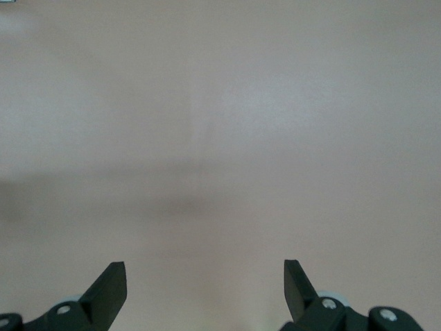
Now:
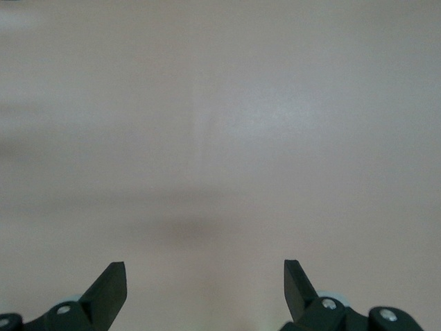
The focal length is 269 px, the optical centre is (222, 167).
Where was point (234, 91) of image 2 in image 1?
[232, 88]
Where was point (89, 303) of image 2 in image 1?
on the gripper
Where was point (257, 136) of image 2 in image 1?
[254, 134]
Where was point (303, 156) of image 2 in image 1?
[299, 154]
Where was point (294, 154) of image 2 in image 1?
[291, 152]
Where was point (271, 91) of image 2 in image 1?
[269, 89]
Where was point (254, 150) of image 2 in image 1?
[251, 148]
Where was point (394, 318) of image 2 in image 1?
on the gripper
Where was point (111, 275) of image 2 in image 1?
on the gripper
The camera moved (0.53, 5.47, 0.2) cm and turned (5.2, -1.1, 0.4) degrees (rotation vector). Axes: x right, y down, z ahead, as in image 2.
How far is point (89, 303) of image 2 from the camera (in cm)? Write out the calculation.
In image 1: it moves with the camera, so can't triangulate
Depth by eye ≈ 11.4 cm
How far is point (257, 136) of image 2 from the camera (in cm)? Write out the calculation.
In image 1: (254, 134)
Lens distortion: small
With the camera's turn undone = (254, 134) rotated by (-5.2, 1.1, -0.4) degrees = (259, 158)
Shift in y = 158 - 136 = 22 px
Pixels from centre = 158 - 167 = -9 px
Depth = (focal length · move down - pixels from centre · move ahead) / shift = (269 · 5.47 - (-9) · 0.2) / 22 = (1471.43 - (-1.8)) / 22 = 1473.23 / 22 = 67.0 cm
